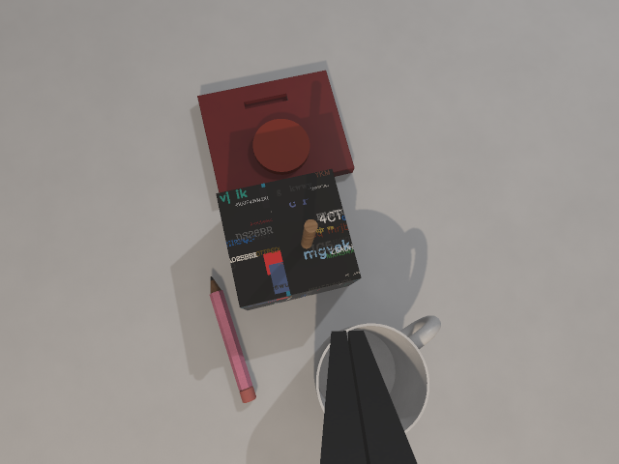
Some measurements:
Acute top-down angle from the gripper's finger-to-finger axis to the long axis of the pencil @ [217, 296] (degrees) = 71
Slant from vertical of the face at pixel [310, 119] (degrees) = 90
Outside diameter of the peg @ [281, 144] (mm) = 46
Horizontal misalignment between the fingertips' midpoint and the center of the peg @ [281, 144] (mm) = 151
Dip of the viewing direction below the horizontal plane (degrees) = 77
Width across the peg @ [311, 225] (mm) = 8
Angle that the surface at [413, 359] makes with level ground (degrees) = 88
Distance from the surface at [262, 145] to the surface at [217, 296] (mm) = 125
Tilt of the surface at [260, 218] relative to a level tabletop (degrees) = 0
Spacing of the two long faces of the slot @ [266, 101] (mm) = 7
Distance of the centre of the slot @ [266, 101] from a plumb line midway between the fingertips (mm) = 195
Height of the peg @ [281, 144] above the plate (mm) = 7
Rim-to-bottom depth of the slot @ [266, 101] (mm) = 5
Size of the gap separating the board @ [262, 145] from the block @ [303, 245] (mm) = 11
